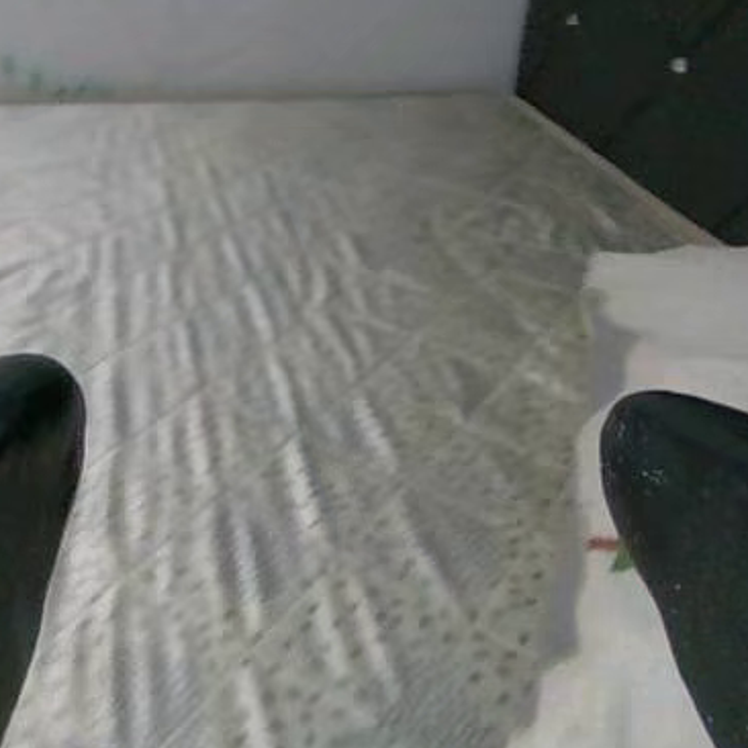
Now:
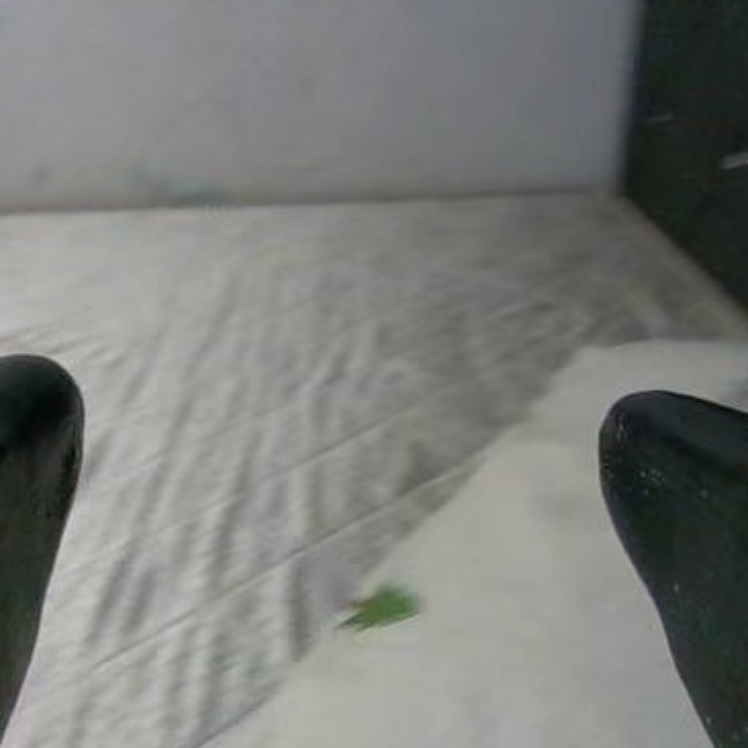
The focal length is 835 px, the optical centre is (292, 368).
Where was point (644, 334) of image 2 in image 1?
[602, 239]
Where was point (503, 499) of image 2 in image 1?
hidden
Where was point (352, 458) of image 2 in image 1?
[401, 380]
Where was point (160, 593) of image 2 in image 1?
[280, 549]
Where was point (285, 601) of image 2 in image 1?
[416, 543]
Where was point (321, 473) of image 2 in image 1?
[379, 398]
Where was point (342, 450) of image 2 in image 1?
[386, 372]
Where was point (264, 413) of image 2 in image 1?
[284, 337]
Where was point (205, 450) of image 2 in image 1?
[241, 383]
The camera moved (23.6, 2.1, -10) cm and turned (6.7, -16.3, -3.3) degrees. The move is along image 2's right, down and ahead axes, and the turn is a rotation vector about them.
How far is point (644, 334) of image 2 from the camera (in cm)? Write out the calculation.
In image 1: (602, 239)
Lens distortion: small
Without the rotation = (602, 239) rotated by (-6.7, 16.3, 3.3) degrees = (914, 353)
Shift in x = 914 − 644 = 270 px
Pixels from centre = 914 − 292 = 622 px
Depth = (focal length × move right − pixels from centre × move ahead) ÷ shift = (835 × 23.6 − 622 × (-10)) ÷ 270 = (19706 − (-6220)) ÷ 270 = 25926 ÷ 270 = 96.0 cm
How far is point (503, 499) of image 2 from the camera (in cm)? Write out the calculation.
In image 1: hidden, so can't triangulate
Estimated depth ≈ 47.9 cm
